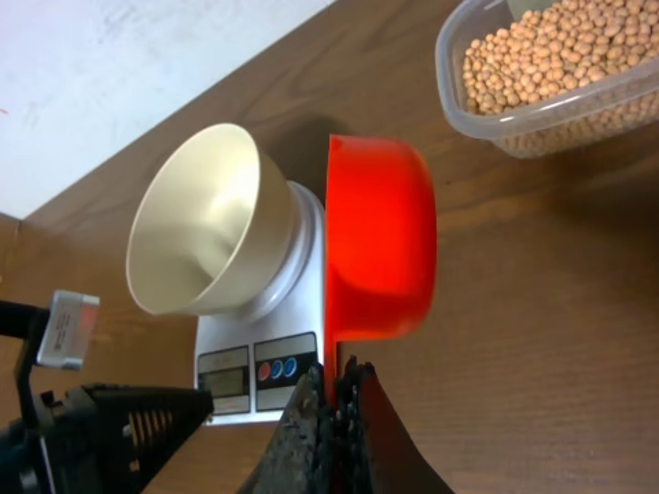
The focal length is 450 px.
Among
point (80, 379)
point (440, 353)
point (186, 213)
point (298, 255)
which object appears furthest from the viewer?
point (80, 379)

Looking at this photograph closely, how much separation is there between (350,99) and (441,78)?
0.17m

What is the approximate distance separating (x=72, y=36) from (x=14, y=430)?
0.51 m

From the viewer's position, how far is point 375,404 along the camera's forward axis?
0.07 m

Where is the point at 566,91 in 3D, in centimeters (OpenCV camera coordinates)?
(12.4, -8.2, 23.3)

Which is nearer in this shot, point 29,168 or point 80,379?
point 80,379

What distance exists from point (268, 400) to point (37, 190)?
767 mm

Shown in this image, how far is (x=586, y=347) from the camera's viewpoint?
0.25 metres

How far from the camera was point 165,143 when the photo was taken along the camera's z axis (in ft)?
2.18

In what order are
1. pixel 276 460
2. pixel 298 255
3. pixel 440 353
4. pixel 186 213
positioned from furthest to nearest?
pixel 186 213
pixel 298 255
pixel 440 353
pixel 276 460

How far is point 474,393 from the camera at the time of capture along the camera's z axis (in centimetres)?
27.8

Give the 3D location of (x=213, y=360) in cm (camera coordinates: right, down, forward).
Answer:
(-10.5, 10.3, 40.3)

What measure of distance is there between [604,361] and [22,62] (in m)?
0.73

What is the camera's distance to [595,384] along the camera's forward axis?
242 millimetres

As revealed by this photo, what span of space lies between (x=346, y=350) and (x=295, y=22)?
0.41m

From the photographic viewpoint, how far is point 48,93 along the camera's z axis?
64.0 cm

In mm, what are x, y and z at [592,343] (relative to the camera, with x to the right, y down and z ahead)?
(147, 54, 250)

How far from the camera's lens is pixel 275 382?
1.161ft

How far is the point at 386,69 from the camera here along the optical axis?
43.0 cm

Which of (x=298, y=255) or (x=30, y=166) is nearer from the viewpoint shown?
(x=298, y=255)

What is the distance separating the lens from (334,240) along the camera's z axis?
0.304 ft

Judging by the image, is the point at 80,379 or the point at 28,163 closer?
the point at 80,379

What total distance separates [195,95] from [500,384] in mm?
574
